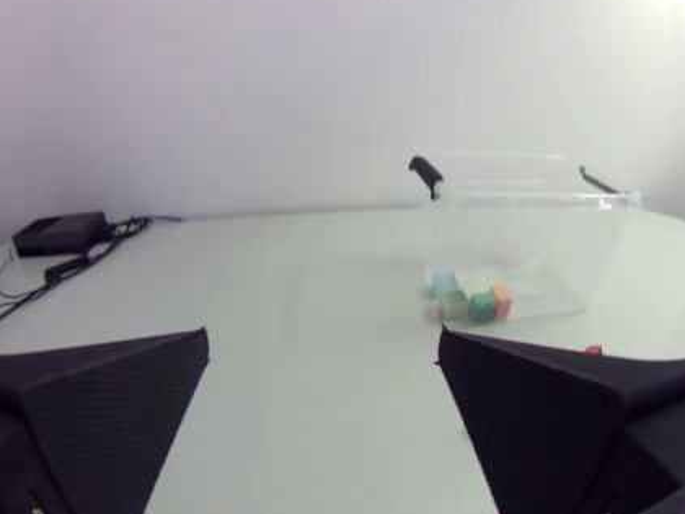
From this vantage point, how far off is the container at x=524, y=237? Answer: I'd say 367 mm.
From this vantage point, how far off is the surface at x=411, y=194? Answer: I'd say 798 mm.
From this vantage point, how far off is the surface at x=234, y=505? Answer: I'd say 242 mm.
From this vantage point, how far off is the surface at x=454, y=46? Answer: I'd say 645 mm.
